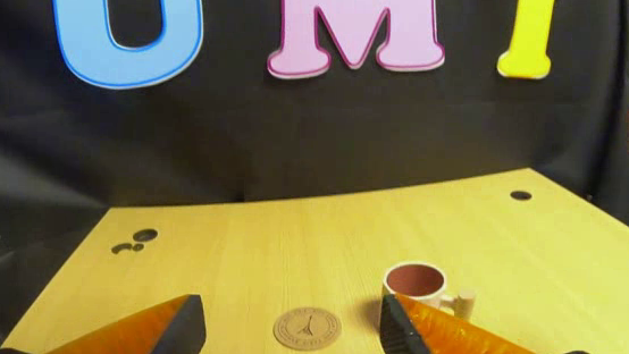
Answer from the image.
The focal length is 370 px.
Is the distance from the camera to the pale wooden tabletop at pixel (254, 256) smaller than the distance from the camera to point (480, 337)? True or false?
False

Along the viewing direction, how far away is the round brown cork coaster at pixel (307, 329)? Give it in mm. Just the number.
460

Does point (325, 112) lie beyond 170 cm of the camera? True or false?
False

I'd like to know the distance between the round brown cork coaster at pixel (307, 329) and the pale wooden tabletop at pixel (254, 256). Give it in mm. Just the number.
203

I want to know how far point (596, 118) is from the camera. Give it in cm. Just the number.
79.4

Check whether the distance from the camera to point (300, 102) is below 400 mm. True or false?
False

